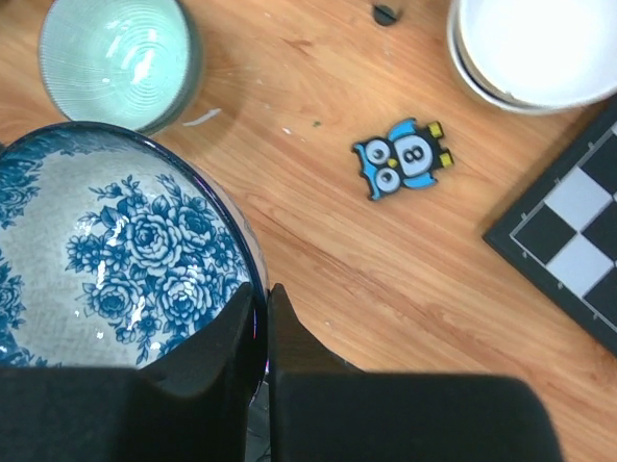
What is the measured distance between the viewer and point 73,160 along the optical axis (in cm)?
15.5

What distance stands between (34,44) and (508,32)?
374 mm

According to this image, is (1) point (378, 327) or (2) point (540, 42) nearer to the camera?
(2) point (540, 42)

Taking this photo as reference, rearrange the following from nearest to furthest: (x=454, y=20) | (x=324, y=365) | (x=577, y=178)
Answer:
(x=324, y=365), (x=454, y=20), (x=577, y=178)

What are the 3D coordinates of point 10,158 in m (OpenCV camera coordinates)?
(-0.099, -0.024, 0.143)

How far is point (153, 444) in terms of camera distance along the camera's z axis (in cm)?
4.1

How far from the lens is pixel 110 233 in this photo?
17.9 centimetres

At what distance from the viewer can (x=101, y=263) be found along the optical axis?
0.183m

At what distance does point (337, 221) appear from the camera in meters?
0.374

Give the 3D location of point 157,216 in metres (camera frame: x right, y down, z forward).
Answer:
(-0.060, -0.006, 0.176)

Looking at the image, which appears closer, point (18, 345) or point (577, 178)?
point (18, 345)

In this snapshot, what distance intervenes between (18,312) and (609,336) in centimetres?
39.4

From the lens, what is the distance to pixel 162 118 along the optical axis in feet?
0.979

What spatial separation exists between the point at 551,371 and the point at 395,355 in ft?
0.416

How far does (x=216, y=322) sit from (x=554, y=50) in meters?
0.310

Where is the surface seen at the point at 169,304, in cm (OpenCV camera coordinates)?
(-5.9, 3.1, 18.5)

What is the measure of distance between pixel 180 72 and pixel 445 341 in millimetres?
293

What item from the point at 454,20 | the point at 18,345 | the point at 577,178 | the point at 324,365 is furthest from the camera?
the point at 577,178

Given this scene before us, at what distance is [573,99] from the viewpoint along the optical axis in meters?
0.280

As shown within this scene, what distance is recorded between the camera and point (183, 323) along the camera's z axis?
0.184m

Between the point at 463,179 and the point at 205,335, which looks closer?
the point at 205,335

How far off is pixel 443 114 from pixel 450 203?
7.2 cm

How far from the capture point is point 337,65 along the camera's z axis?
0.367 meters
